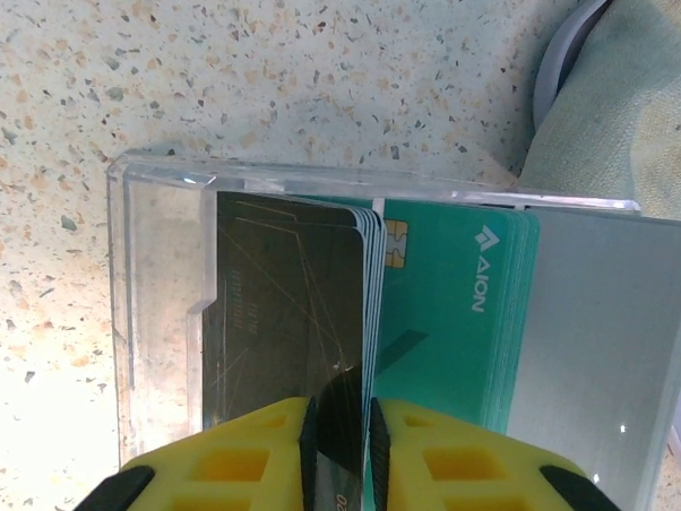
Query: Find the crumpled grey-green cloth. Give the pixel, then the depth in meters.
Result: column 619, row 103, 0.133 m
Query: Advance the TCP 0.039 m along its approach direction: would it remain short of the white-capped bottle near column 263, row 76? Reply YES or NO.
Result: There isn't a white-capped bottle in this view.
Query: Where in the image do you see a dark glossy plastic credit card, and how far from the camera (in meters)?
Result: column 285, row 286, 0.089 m
